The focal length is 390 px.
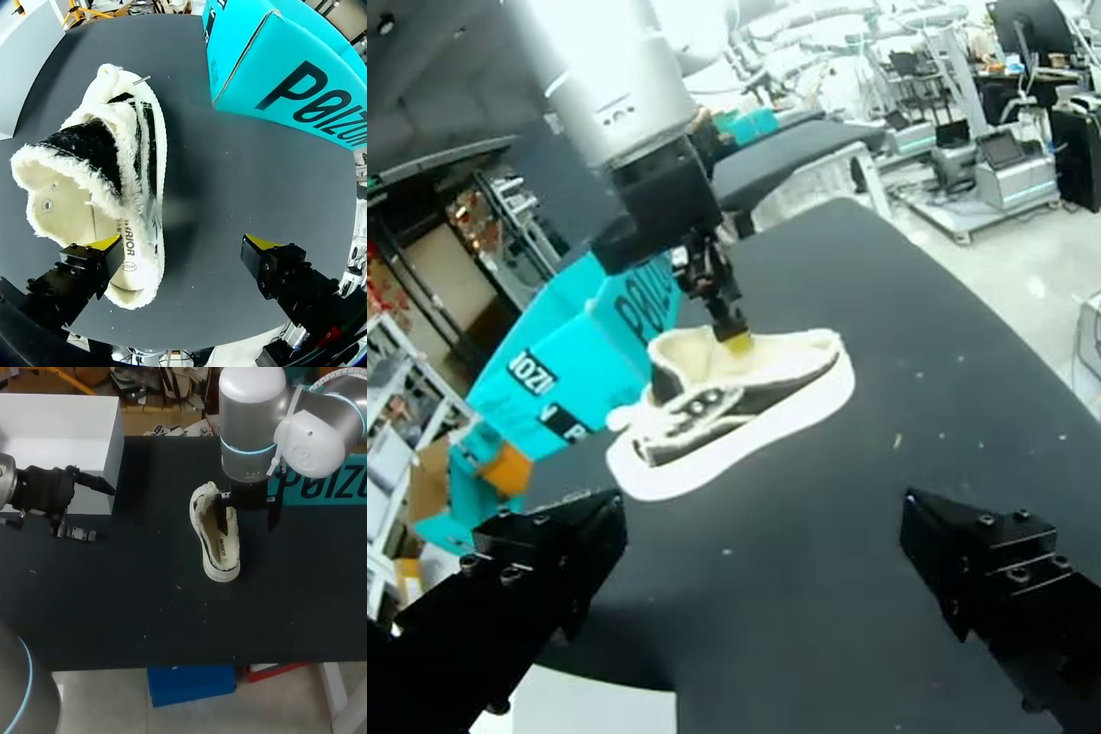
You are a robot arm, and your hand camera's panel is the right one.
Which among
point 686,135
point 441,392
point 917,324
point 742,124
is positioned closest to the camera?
point 686,135

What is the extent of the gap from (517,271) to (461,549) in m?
2.842

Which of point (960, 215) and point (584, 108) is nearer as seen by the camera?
point (584, 108)

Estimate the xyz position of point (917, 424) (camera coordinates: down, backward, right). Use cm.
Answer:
(4.8, -28.7, 15.0)

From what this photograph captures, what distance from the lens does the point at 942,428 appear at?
0.893 feet

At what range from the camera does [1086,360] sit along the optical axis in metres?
0.745

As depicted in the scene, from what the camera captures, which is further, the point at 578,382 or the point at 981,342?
the point at 578,382

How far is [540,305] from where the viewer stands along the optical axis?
2.416ft

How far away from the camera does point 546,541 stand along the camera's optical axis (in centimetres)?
6.8

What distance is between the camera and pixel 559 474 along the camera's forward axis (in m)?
0.503

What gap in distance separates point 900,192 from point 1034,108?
1.127 m

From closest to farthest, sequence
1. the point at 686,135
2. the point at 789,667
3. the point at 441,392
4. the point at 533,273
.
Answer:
the point at 789,667 < the point at 686,135 < the point at 441,392 < the point at 533,273

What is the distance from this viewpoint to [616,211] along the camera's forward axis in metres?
1.696

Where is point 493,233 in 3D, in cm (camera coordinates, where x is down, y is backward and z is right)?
(-126.3, -300.4, -234.0)

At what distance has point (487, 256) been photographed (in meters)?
3.040

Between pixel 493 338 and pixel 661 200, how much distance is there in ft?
11.560

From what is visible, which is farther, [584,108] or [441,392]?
[441,392]

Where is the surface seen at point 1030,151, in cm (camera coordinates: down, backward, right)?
(-115.6, -133.3, 154.9)

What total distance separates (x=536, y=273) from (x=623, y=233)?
373.9 cm

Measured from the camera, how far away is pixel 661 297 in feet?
2.116

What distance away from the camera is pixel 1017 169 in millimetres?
1316

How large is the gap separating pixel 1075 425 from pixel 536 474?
0.676m

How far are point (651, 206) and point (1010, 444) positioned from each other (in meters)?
0.321
